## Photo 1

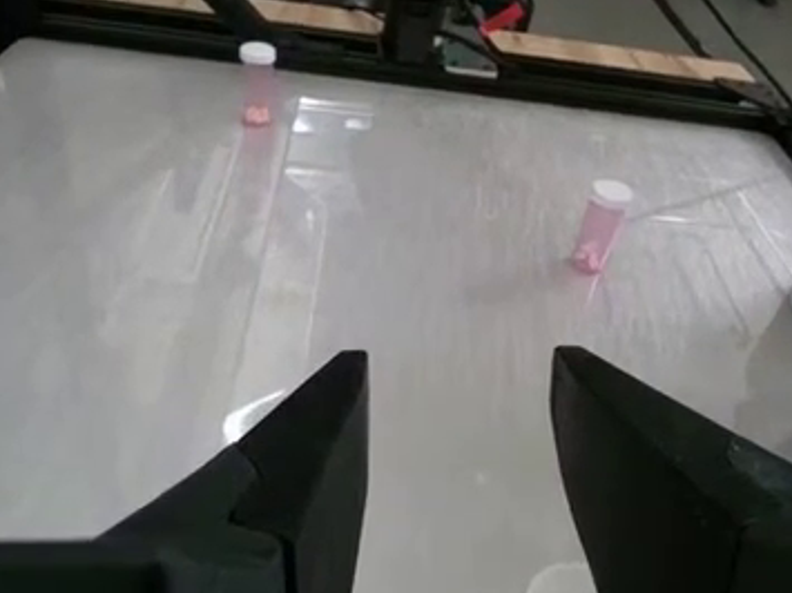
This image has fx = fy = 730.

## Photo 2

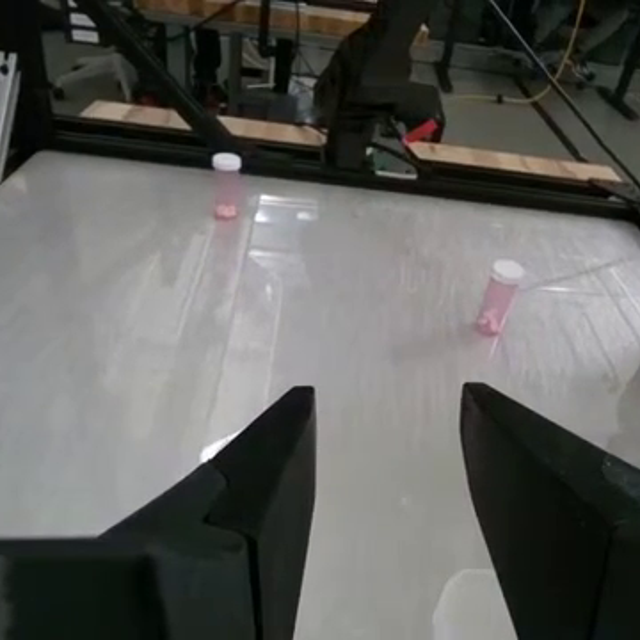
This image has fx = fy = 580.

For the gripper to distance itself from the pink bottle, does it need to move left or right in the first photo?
left
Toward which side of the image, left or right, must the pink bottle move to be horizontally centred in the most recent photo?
left
